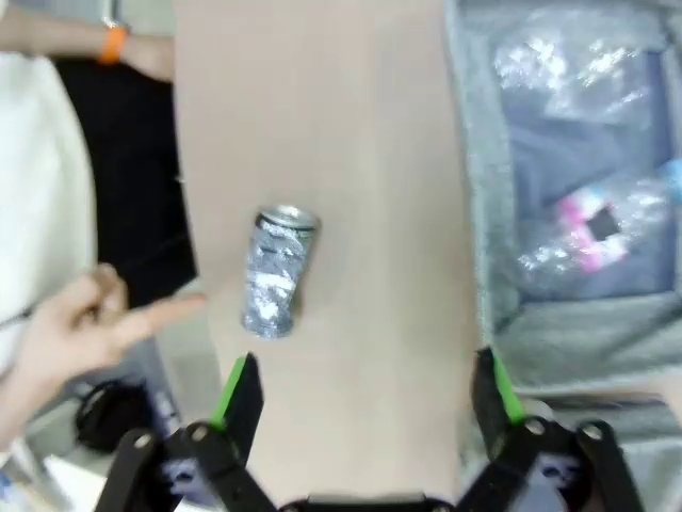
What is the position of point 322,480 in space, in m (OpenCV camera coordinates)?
(-0.028, 0.267, 0.422)

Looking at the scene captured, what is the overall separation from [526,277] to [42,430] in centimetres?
261.3

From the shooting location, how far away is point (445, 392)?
0.346 m

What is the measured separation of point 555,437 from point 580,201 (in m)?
0.202

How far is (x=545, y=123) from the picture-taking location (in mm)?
262

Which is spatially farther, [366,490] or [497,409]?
[366,490]

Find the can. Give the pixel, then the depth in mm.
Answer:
[275, 272], 316 mm

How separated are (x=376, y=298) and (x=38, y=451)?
8.107ft

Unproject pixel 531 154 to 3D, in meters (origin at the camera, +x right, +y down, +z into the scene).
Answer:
(0.146, -0.084, 0.272)

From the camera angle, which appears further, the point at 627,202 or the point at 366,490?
the point at 366,490

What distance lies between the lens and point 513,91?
24.2 centimetres

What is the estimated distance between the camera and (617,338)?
0.841 feet

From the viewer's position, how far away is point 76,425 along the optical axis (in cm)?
145.2

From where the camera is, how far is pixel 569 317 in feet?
0.924

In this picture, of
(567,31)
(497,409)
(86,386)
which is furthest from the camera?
(86,386)

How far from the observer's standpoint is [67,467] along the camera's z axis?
3.602 feet

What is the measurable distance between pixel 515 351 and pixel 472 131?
0.169 meters

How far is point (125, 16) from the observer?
4.528ft
